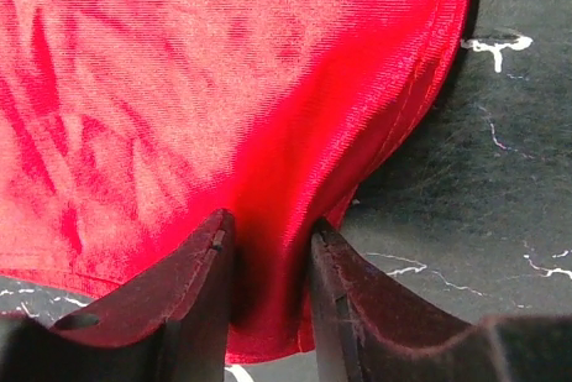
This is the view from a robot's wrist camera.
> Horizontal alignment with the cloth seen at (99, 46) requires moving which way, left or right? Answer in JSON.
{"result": "left"}
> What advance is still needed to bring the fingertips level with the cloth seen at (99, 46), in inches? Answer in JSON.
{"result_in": 1.6}
